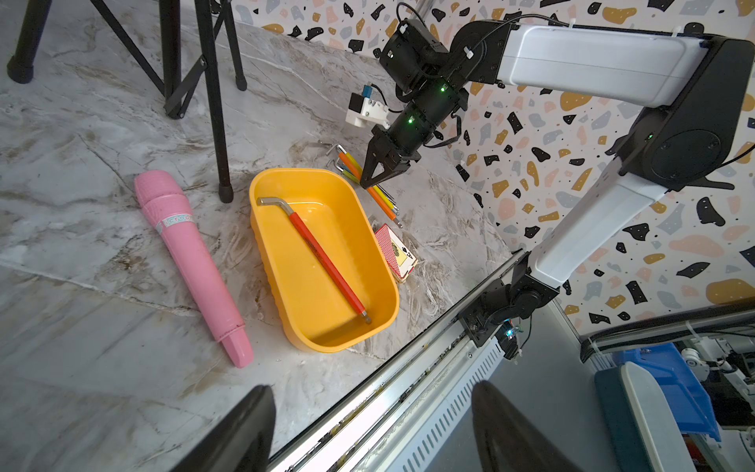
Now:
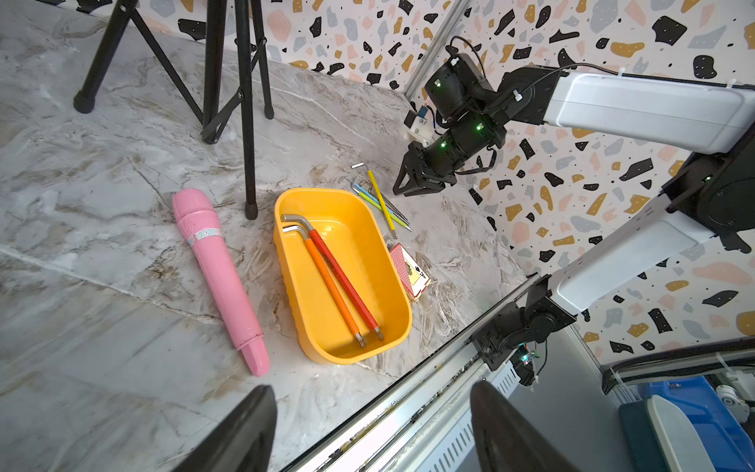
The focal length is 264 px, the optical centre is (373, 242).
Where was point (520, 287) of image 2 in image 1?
[505, 263]
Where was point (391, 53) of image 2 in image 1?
[373, 17]
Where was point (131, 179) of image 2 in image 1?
[85, 160]
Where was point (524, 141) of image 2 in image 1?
[512, 114]
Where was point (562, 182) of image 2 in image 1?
[548, 157]
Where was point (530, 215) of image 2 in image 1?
[516, 191]
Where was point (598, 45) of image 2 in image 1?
[590, 10]
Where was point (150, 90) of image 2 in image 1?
[100, 56]
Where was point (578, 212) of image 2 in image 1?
[563, 187]
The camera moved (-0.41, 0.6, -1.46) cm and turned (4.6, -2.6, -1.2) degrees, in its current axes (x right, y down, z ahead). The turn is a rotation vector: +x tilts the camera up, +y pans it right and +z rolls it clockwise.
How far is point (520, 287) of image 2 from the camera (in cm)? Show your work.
In image 1: (505, 263)
Lens distortion: small
Corrected for the turn = (505, 263) rotated by (-4.6, 2.6, 1.2) degrees = (521, 288)
Parallax in x = 521 - 520 = 1 px, too small to triangulate
Depth ≈ 70.8 cm
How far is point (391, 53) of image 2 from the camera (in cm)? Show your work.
In image 1: (373, 17)
Lens distortion: small, but non-square pixels can throw off triangulation
Depth ≈ 81.9 cm
